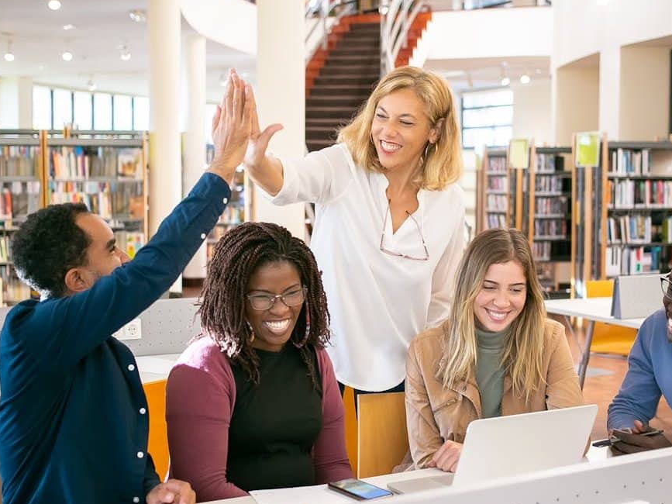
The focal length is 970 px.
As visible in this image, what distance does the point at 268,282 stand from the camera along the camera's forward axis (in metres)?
2.31

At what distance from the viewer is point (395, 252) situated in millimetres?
2708

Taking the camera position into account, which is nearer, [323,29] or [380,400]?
[380,400]

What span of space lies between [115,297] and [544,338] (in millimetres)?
1231

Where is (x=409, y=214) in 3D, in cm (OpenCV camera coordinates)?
(21, -11, 277)

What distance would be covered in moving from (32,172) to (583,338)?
5.51 meters

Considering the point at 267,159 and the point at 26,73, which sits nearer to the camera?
the point at 267,159

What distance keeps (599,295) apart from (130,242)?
195 inches

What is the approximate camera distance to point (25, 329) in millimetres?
1914

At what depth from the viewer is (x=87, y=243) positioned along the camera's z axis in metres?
2.04

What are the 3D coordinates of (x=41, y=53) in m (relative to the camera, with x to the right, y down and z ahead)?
(-4.93, -3.31, 16.35)

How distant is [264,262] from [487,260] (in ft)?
2.09

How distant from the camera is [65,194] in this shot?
9.46 m

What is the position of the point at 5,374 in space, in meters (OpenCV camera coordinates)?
(-0.66, 0.25, 1.95)

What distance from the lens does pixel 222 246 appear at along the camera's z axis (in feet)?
7.85

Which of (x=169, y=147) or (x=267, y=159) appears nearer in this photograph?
(x=267, y=159)

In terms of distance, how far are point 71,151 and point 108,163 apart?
0.38 meters

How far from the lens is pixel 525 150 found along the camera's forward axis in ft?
37.0

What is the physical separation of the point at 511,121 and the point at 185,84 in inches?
311

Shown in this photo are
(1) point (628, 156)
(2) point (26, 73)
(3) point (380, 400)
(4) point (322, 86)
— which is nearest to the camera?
(3) point (380, 400)

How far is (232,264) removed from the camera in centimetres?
231

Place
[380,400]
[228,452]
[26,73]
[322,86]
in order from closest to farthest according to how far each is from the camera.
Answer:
[228,452], [380,400], [322,86], [26,73]

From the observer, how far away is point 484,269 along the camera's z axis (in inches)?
102
